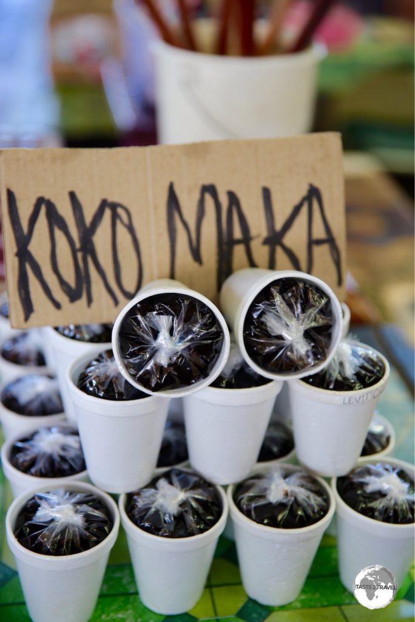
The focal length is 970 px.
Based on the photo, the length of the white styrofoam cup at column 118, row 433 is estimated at 10.7 centimetres.
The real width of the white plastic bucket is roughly 17.4 centimetres.
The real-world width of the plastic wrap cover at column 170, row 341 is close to 7.4 centimetres.
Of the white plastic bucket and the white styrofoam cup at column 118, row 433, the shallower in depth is the white styrofoam cup.
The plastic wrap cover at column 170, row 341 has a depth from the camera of 68.9 centimetres.
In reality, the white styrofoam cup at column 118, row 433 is 6.9 centimetres wide.
